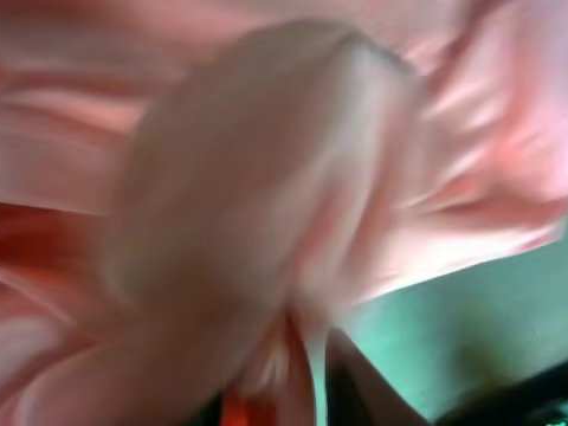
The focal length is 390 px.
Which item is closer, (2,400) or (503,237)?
(2,400)

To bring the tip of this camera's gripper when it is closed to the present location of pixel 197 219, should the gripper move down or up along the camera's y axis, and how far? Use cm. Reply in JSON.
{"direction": "up", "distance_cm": 3.1}

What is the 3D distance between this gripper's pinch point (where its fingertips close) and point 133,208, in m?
0.091

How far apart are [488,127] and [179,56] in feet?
0.489

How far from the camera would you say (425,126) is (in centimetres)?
17.9

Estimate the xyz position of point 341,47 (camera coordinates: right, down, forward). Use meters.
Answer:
(0.023, -0.066, 0.153)

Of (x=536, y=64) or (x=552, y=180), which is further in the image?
(x=552, y=180)

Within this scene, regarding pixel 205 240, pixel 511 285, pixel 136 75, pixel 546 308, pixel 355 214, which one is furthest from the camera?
pixel 546 308

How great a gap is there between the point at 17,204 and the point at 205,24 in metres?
0.096

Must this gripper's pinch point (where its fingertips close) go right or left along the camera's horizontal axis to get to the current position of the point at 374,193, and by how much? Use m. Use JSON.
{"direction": "right", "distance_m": 0.046}

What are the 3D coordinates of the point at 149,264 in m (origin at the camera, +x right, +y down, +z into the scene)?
(-0.058, 0.022, 0.163)

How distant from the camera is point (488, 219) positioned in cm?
20.5

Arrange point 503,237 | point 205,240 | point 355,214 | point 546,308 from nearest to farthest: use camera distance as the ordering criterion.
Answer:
point 205,240
point 355,214
point 503,237
point 546,308

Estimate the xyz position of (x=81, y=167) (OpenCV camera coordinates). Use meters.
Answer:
(-0.077, -0.017, 0.144)

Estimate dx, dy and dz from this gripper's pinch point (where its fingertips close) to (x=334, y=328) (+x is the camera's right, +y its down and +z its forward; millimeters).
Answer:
(33, 36, 137)

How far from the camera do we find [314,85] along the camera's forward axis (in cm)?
15.3

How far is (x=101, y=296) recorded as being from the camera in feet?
0.543

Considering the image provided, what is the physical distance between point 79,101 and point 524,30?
19.3 centimetres

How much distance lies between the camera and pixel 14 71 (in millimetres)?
122

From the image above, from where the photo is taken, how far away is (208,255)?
0.537ft

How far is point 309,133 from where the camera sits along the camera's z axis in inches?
6.19

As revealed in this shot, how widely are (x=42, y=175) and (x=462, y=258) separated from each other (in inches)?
8.00

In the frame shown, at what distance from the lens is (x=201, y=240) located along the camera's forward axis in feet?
0.530

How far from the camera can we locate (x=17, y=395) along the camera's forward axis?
0.566 ft

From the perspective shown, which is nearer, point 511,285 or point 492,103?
point 492,103

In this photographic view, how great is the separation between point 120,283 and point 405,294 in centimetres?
17.4

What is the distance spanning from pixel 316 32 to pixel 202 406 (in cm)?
13.5
